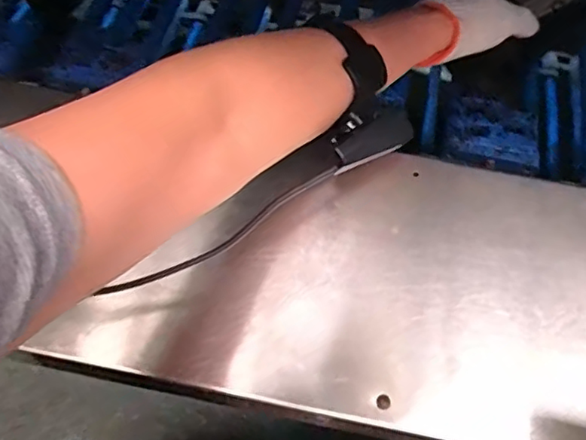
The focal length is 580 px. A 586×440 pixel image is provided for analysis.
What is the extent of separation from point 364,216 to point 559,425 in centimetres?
21.6

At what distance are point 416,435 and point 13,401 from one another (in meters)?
0.951

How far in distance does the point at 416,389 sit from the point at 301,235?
5.99 inches

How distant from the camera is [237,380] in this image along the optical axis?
1.497 ft

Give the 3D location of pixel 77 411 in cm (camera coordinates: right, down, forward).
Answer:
(-39.1, 34.5, 118.0)

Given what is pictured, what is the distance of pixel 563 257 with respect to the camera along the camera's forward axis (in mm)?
478

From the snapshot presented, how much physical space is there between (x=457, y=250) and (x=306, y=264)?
5.07 inches

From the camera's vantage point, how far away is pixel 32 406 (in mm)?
1168

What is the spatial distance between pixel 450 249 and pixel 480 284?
0.038 m

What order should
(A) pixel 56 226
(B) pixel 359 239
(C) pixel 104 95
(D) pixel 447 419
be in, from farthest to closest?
(B) pixel 359 239, (D) pixel 447 419, (C) pixel 104 95, (A) pixel 56 226

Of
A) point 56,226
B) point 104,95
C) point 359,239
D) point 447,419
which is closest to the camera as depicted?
point 56,226

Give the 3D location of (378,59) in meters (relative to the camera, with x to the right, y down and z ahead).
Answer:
(0.064, -0.118, 0.412)

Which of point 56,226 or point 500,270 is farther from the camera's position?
point 500,270

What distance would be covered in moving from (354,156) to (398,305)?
5.27 inches

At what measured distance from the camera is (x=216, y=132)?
0.331m

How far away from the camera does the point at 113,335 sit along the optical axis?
0.662m

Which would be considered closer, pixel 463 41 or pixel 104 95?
pixel 104 95

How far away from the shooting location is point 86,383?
3.904ft

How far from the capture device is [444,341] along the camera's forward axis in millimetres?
460

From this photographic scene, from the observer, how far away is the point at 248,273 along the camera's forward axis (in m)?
0.495

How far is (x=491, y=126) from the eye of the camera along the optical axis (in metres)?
0.569

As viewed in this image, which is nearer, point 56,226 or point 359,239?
point 56,226

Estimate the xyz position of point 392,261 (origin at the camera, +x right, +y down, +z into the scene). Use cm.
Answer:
(8.5, 3.4, 49.0)
